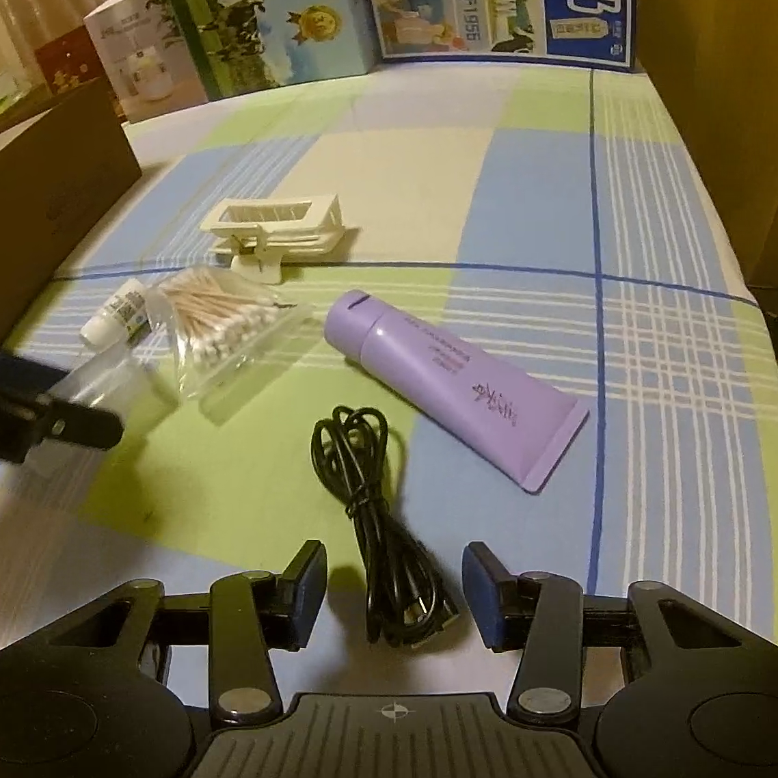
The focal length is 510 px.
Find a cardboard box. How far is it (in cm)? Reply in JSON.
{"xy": [6, 191], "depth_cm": 27.4}
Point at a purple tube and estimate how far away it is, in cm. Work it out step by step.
Pixel: (450, 382)
Edge pixels: (333, 305), (565, 452)
Size in the image = √((565 - 333)² + (452 - 305)²) = 275 px
Real size ≈ 11.3 cm
Distance = focal length · real size / size in the image = 510 · 11.3 / 275 = 21.0 cm
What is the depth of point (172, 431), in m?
0.23
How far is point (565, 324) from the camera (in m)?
0.23
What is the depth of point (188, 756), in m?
0.05
